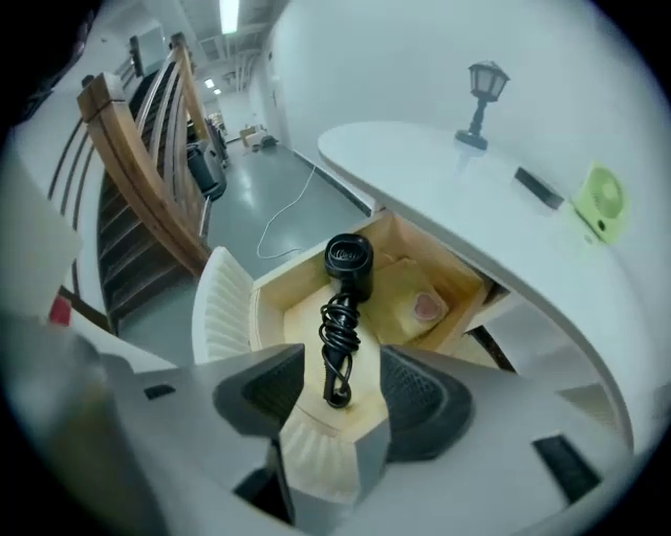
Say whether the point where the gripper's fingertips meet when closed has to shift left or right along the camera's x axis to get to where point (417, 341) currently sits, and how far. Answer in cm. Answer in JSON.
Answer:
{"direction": "right", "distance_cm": 14.5}

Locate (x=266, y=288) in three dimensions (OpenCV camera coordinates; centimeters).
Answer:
(-10.8, 3.5, 22.3)

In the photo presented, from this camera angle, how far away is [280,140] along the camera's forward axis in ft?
7.750

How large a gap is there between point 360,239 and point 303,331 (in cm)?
19.6

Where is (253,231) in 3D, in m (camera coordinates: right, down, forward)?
(-0.693, -0.268, 1.166)

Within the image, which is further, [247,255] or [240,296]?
[247,255]

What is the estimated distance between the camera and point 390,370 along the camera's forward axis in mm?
90

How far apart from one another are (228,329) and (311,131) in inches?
75.01

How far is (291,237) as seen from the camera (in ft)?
3.686

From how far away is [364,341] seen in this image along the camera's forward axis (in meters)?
0.252

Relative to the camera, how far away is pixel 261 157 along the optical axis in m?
2.142

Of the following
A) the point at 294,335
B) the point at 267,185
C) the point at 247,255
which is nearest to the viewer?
the point at 294,335

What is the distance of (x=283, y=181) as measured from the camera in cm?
158.0

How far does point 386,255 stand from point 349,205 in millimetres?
1083

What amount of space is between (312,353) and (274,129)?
12.323ft

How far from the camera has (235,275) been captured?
7.06 inches

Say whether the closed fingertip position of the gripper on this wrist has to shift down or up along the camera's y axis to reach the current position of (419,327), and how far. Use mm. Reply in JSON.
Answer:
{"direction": "down", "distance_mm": 59}

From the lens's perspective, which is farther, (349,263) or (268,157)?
(268,157)

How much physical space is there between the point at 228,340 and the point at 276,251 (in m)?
0.989

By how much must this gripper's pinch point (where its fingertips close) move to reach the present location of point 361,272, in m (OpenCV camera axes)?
(0.035, -0.043, 0.095)

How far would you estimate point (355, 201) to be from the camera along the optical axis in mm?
1282

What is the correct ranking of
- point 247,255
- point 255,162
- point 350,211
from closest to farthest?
1. point 247,255
2. point 350,211
3. point 255,162

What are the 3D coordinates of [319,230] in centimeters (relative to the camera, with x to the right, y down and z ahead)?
(-15.0, -25.5, 115.2)

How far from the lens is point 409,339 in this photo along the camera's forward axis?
0.814ft

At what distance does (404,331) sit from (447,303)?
113 mm

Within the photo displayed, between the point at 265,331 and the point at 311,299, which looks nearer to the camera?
the point at 265,331

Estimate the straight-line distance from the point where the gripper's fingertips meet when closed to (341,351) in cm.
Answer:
12.5
